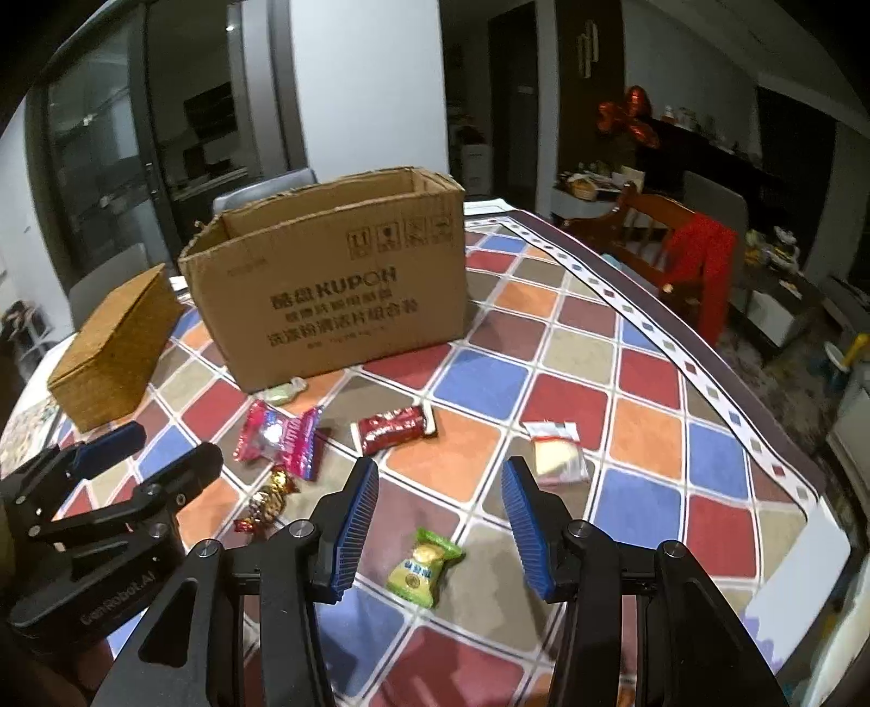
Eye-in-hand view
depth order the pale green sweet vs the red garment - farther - The red garment.
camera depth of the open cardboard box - 24.1 cm.
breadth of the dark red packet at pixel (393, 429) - 2.6 cm.
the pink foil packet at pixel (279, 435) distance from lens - 22.4 cm.
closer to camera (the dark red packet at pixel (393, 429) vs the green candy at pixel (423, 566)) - The green candy.
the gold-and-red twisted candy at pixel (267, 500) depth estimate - 19.9 cm.
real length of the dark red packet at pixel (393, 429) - 6.3 cm.
